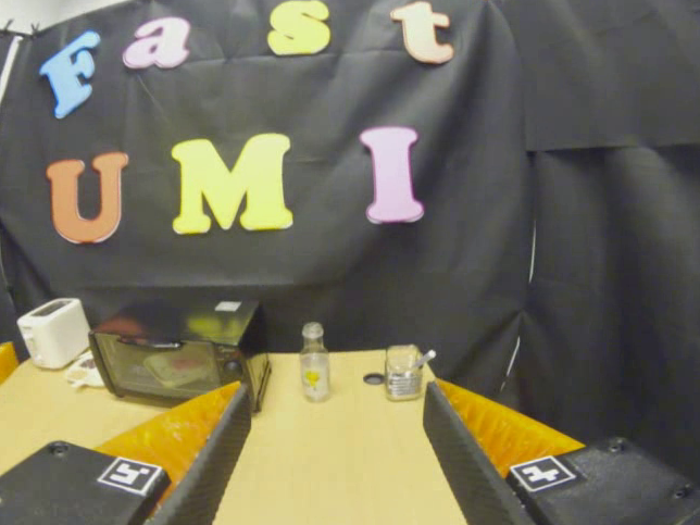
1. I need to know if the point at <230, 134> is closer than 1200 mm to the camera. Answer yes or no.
Yes
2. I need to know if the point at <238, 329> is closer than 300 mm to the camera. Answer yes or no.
No
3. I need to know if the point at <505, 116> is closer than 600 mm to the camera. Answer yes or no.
No
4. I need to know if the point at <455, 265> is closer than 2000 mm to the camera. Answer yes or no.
Yes
